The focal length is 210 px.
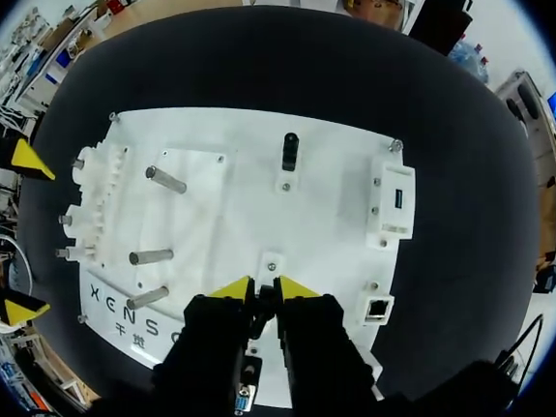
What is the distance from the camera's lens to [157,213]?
138 millimetres

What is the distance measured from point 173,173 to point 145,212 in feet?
0.129

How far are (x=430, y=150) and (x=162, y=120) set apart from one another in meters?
0.248

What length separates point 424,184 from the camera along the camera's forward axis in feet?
0.462

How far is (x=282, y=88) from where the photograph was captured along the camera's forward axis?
6.23 inches

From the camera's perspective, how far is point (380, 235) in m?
0.118

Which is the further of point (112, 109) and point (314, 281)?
point (112, 109)

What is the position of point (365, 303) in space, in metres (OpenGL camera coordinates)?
(0.056, -0.061, -0.114)

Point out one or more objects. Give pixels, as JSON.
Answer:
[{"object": "Ethernet plug", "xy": [261, 308]}]

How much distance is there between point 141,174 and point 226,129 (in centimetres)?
8.3

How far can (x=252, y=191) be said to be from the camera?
0.457ft

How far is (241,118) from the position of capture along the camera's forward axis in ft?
0.491

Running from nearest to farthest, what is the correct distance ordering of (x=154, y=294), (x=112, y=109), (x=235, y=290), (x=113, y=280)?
(x=235, y=290) → (x=154, y=294) → (x=113, y=280) → (x=112, y=109)

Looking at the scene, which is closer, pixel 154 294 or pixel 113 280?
pixel 154 294

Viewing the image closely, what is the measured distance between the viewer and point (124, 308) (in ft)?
0.424

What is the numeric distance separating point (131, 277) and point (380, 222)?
19.3 cm

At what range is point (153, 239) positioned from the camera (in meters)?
0.135

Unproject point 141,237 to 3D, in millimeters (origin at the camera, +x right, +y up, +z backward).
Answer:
(-108, -24, -136)
